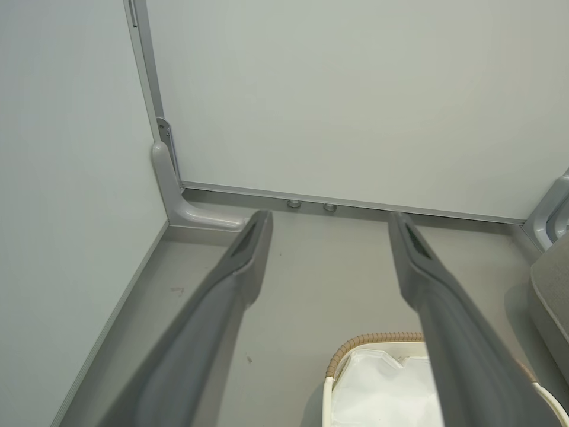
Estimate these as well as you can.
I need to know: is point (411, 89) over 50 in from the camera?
No.
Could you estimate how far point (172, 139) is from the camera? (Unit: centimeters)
Approx. 65.1 cm.
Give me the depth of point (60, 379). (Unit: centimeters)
Approx. 37.2 cm.
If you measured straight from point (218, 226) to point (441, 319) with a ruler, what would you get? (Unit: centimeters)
Approx. 59.4 cm.
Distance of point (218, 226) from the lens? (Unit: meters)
Approx. 0.631 m.
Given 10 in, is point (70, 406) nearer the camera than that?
No.
